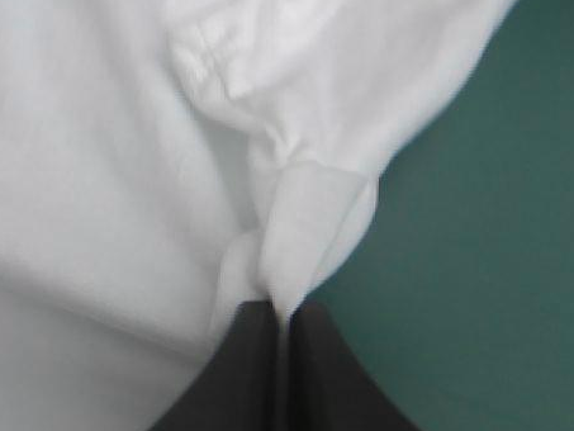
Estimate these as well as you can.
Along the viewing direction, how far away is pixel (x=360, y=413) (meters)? I'd say 0.082 m.
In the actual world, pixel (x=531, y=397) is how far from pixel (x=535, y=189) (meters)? Straight line: 0.085 m.
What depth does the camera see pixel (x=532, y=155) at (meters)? About 0.267 m from the camera.
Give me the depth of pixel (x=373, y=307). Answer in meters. The camera is 0.262 m from pixel (x=373, y=307).
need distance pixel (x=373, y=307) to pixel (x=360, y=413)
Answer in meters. It comes to 0.182 m.
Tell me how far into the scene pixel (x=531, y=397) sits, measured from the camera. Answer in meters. Approximately 0.260 m.
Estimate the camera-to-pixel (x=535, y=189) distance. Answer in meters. It's about 0.266 m away.
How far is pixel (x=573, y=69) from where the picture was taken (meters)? Pixel (x=573, y=69) sits about 0.270 m away.
